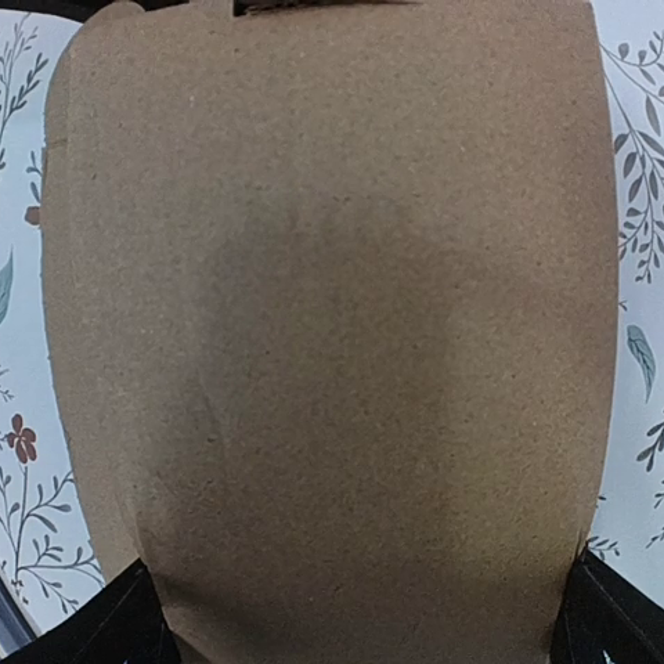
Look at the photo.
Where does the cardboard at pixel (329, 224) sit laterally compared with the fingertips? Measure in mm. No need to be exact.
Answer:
About 5 mm to the left, I think.
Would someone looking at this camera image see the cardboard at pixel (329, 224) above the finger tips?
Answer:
Yes.
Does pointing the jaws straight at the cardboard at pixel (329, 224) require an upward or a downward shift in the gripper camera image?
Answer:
Up, in its own frame.
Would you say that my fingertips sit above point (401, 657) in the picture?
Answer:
Yes.
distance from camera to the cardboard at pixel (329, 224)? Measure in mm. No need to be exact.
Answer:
Somewhere near 67 mm.
